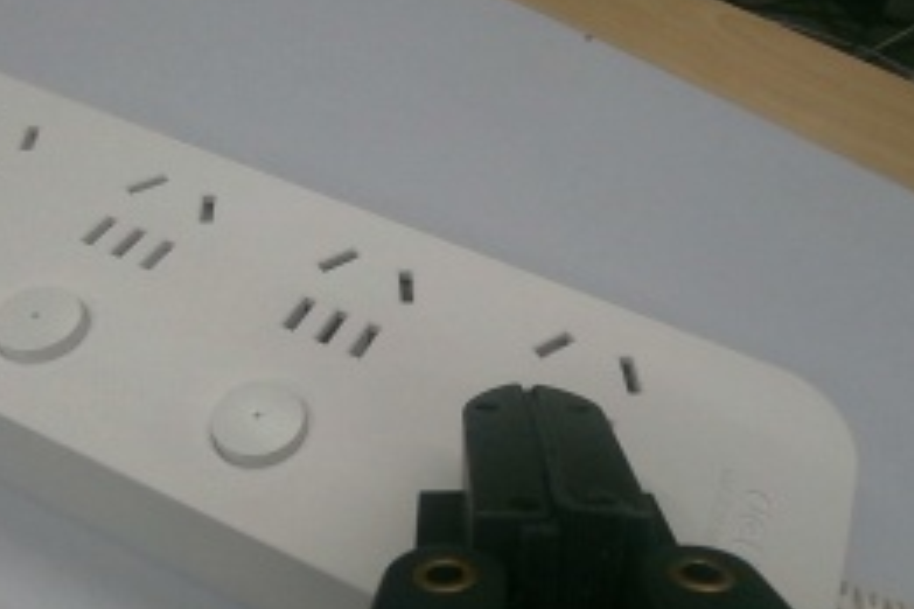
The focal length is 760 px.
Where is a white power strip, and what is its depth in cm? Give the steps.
Position in the image: (166, 334)
Endpoints: (203, 574), (343, 208)
Apparent span = √((343 - 203)² + (574 - 208)²) = 392 px
Actual span ≈ 6.9 cm
Depth = focal length · actual span / apparent span = 760 · 6.9 / 392 = 13.4 cm
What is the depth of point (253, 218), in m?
0.138
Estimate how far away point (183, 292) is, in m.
0.127
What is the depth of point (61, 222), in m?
0.135
